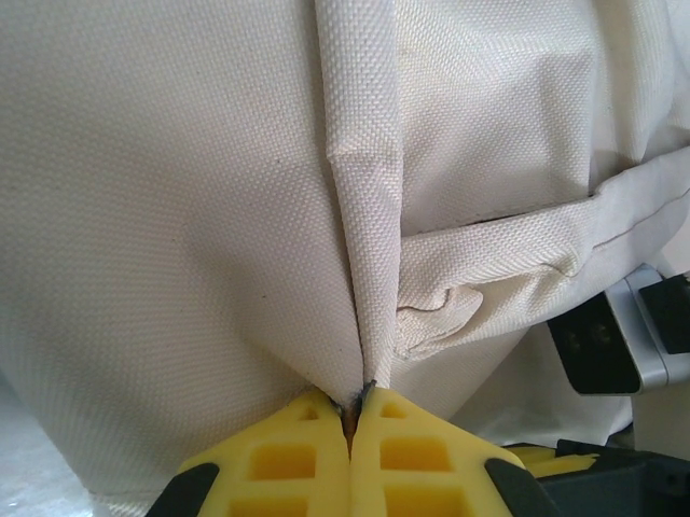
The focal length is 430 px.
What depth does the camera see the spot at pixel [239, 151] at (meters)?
0.072 m.
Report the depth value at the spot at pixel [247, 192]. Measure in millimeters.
About 74 mm.
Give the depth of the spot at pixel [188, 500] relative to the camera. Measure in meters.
0.055 m or so.
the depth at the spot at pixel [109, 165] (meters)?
It's 0.067 m away.
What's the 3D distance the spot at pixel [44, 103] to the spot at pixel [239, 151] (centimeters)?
Approximately 2.9 cm.
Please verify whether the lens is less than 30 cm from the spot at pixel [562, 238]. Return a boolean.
True
